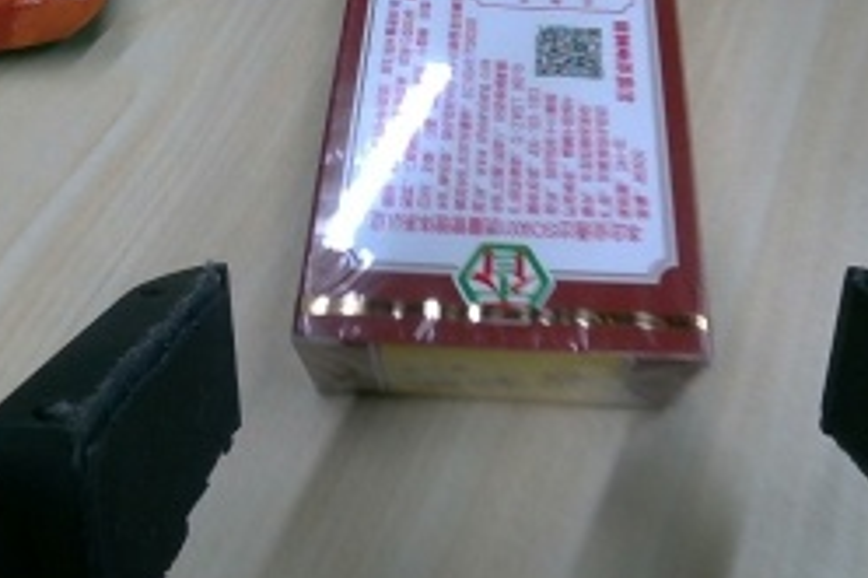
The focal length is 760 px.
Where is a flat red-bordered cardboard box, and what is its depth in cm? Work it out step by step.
Pixel: (505, 103)
Opposite edges: (327, 124), (687, 124)
Apparent span = 687 − 327 = 360 px
Physical span ≈ 5.7 cm
Distance = focal length × physical span / apparent span = 760 × 5.7 / 360 = 12.0 cm
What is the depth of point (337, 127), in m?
0.120
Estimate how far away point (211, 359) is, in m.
0.086
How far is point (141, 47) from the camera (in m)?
0.158
